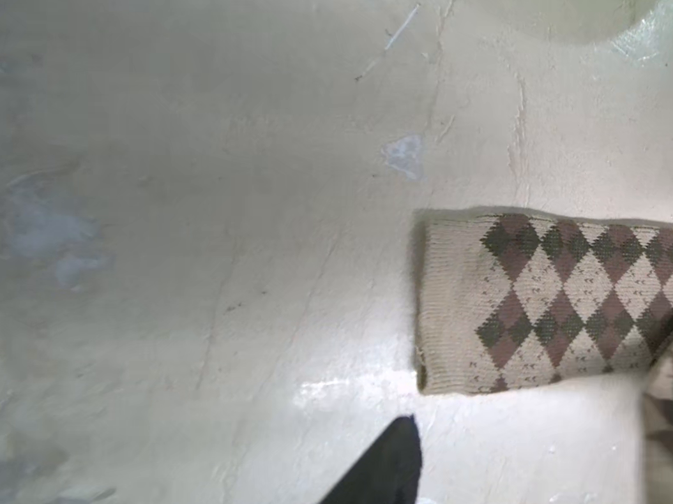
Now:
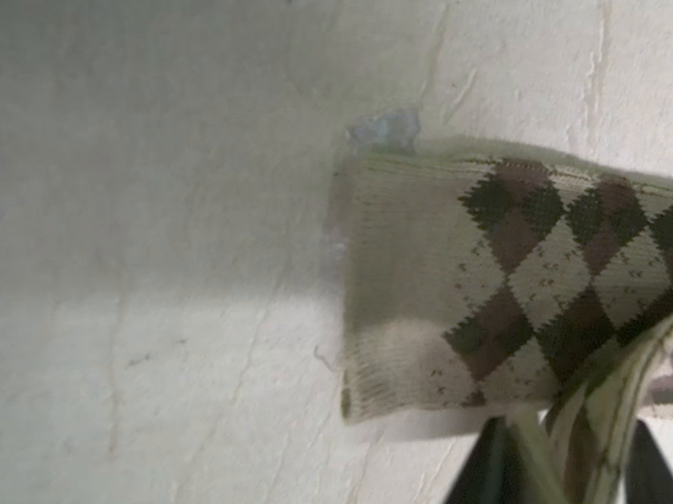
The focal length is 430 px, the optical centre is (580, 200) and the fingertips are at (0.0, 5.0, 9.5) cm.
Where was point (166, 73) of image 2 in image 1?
[288, 116]
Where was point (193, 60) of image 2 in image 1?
[303, 109]
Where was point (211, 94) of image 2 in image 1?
[309, 128]
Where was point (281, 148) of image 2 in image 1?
[343, 160]
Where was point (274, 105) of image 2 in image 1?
[343, 134]
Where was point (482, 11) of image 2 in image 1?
[456, 84]
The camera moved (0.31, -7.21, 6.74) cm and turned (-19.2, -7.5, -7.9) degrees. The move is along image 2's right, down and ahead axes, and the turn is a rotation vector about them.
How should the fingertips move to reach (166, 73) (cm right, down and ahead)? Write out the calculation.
Same point in image 1: (288, 116)
Lens distortion: small
Without the rotation = (288, 116) rotated by (19.2, 7.5, 7.9) degrees = (354, -77)
Shift in x = 354 - 166 = 188 px
Pixels from centre = 354 - 580 = -226 px
Depth = (focal length * move right - pixels from centre * move ahead) / shift = (430 * 0.31 - (-226) * 6.74) / 188 = (133.3 - (-1523.24)) / 188 = 1656.54 / 188 = 8.8 cm
Right of the camera = (x - centre x) * depth / focal length = (166 - 580) * 8.8 / 430 = -8.5 cm
Down from the camera = (y - centre y) * depth / focal length = (73 - 200) * 8.8 / 430 = -2.6 cm
From the fingertips = (right, down, depth) - fingertips = (-8.5, -2.6, 8.8) - (0.0, 5.0, 9.5) = (-8.5, -7.6, -0.7) cm
Would closing now pinch that exact spot? no
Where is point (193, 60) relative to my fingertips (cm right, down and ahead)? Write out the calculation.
Same point in image 1: (303, 109)
Lens distortion: small
Without the rotation = (303, 109) rotated by (19.2, 7.5, 7.9) degrees = (369, -84)
Shift in x = 369 - 193 = 176 px
Pixels from centre = 369 - 580 = -211 px
Depth = (focal length * move right - pixels from centre * move ahead) / shift = (430 * 0.31 - (-211) * 6.74) / 176 = (133.3 - (-1422.14)) / 176 = 1555.44 / 176 = 8.8 cm
Right of the camera: about -8.0 cm
Down from the camera: about -2.7 cm
From the fingertips = (right, down, depth) - fingertips = (-8.0, -2.7, 8.8) - (0.0, 5.0, 9.5) = (-8.0, -7.7, -0.7) cm
Would closing now pinch that exact spot? no
